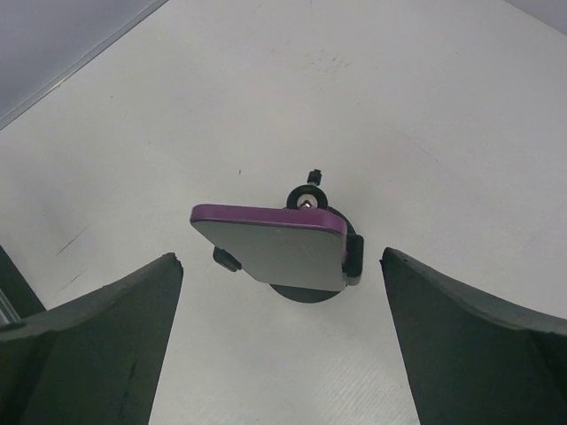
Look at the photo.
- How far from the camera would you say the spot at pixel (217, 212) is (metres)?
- 0.167 m
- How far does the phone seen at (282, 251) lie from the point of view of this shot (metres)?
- 0.201 m
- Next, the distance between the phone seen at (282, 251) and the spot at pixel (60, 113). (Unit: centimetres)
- 44.1 cm
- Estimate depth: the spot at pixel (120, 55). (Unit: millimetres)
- 494 mm
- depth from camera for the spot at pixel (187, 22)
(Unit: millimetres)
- 503 mm
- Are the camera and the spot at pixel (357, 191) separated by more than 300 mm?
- yes
